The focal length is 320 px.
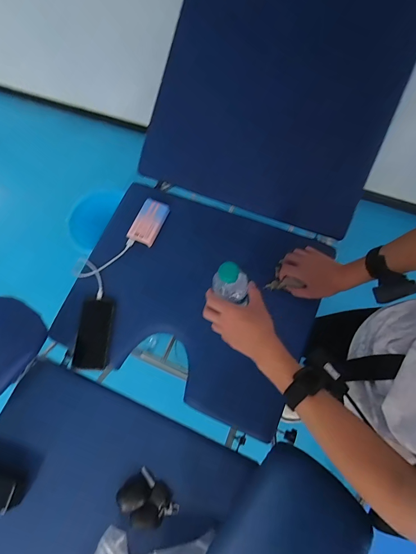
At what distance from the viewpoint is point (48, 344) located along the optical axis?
765 mm

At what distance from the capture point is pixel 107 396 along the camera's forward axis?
0.68m

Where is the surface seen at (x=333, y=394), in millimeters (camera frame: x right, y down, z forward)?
(179, 167, 460)

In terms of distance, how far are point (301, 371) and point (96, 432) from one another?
456 millimetres

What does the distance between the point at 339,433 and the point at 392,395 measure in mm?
80

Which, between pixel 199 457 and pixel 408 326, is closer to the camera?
pixel 408 326

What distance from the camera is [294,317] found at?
713 millimetres

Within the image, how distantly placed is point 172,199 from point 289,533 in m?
0.71

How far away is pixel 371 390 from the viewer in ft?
1.58

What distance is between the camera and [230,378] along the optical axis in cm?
74.4

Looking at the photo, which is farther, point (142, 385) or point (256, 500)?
point (142, 385)

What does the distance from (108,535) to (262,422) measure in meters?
0.35

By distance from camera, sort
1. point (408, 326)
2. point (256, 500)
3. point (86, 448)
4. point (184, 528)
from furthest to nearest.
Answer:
point (86, 448), point (184, 528), point (256, 500), point (408, 326)

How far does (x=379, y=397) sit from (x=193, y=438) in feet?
1.19

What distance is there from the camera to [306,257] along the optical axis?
0.69 metres

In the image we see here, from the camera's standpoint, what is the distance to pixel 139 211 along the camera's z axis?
31.25 inches

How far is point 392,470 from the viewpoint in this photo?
1.169ft

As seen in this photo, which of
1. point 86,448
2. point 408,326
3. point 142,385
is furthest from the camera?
point 142,385

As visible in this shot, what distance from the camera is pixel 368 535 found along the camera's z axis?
478 mm

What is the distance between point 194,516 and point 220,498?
6.0cm

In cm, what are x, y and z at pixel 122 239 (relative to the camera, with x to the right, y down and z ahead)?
(-21.0, -9.3, 79.4)

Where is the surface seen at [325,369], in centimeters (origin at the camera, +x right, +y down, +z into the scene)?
(17.3, 13.7, 47.4)

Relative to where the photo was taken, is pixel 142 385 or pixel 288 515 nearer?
pixel 288 515
